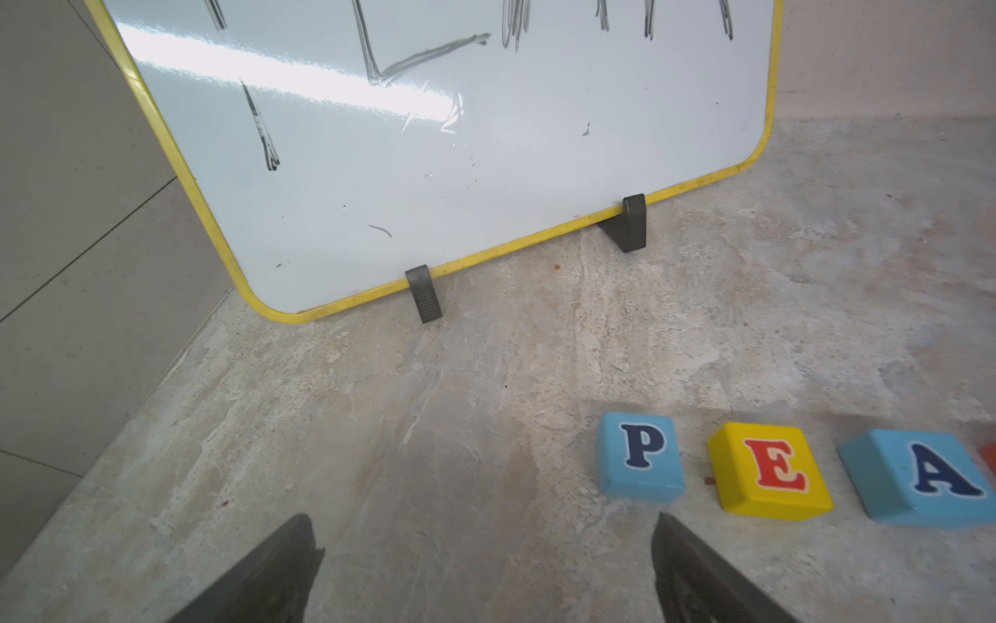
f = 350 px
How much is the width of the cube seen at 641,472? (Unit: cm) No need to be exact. 3 centimeters
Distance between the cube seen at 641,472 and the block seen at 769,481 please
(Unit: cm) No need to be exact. 4 centimeters
